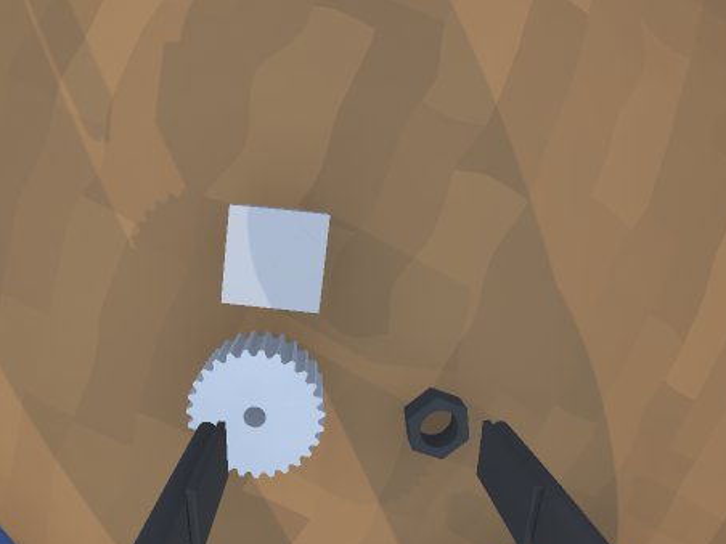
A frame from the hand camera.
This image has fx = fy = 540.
The separation between the fingertips and the block at pixel column 275, row 257 measures 5.3 cm.
To point right at the gear at pixel column 265, row 390, I need to shift 2.4 cm left and 0.9 cm up.
Compared with the fingertips, the nut at pixel column 442, row 438 sits off to the side by 3.2 cm right.
